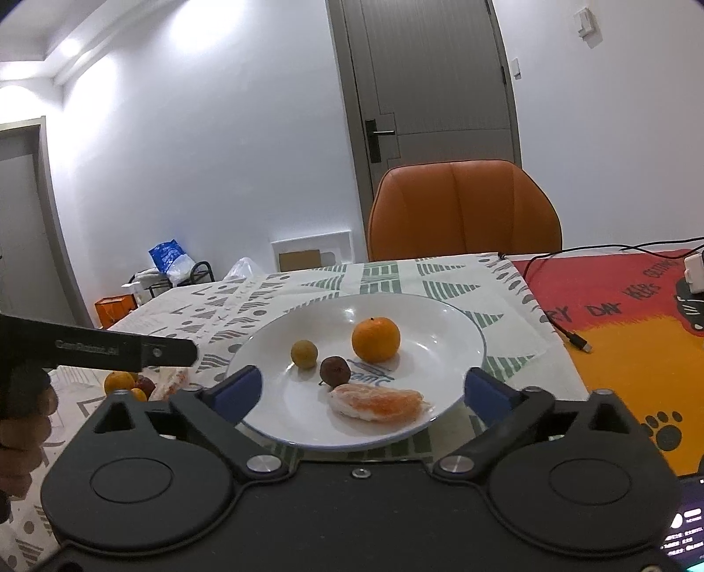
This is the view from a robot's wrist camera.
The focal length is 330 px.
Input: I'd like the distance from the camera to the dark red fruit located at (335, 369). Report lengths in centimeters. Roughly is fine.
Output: about 26 cm
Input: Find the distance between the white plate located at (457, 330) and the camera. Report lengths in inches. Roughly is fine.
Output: about 11 in
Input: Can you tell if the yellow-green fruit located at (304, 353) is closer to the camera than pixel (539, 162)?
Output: yes
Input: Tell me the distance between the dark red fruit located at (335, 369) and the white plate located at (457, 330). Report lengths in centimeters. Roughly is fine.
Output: about 11 cm
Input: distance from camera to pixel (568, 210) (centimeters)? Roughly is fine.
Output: about 112 cm
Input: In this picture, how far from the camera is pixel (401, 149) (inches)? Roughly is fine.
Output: about 62 in
